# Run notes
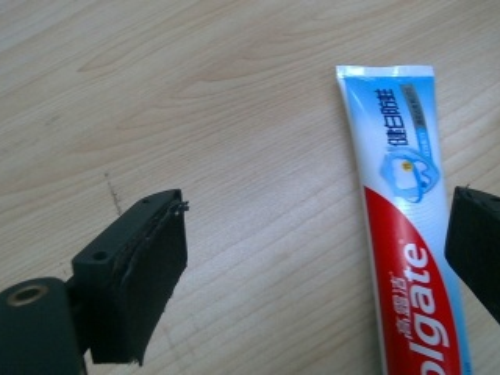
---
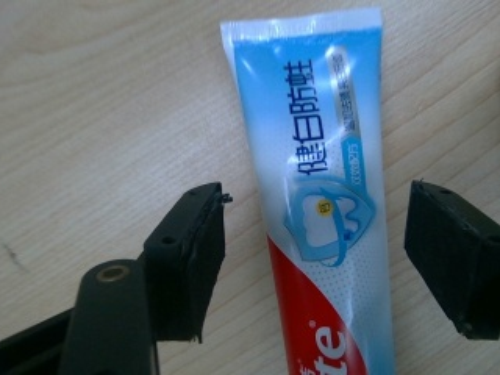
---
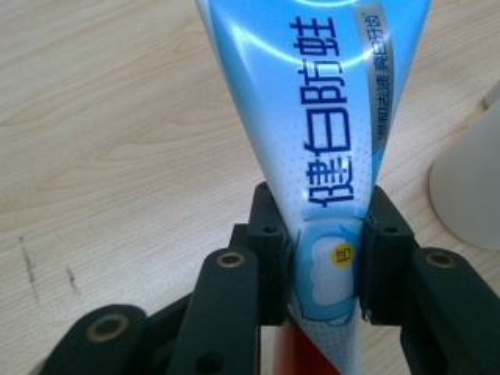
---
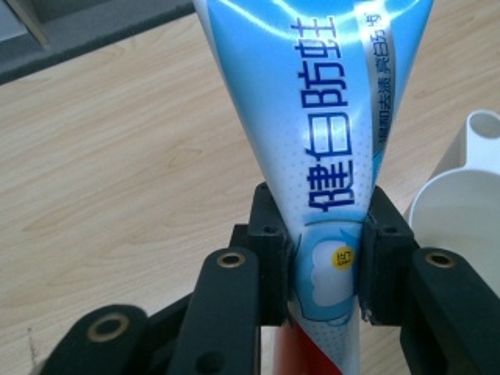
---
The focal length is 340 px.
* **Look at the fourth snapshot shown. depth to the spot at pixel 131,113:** 343mm.
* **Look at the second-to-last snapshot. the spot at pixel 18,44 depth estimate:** 260mm.
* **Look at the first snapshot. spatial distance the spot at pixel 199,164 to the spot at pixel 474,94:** 170mm.
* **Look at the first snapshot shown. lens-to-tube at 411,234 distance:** 152mm.
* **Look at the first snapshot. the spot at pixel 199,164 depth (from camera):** 210mm.
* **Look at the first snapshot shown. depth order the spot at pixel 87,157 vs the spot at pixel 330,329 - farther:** The spot at pixel 87,157.
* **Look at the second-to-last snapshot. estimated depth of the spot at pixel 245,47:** 77mm.
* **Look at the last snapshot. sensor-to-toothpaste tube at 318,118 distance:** 78mm.
